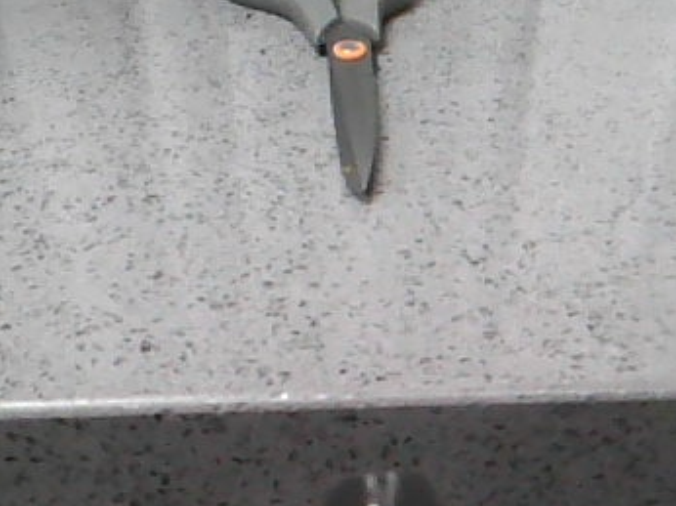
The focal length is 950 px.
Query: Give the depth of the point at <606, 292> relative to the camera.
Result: Roughly 22.4 cm
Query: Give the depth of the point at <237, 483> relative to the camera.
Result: Roughly 20.4 cm
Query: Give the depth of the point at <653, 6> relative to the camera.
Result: Roughly 37.4 cm
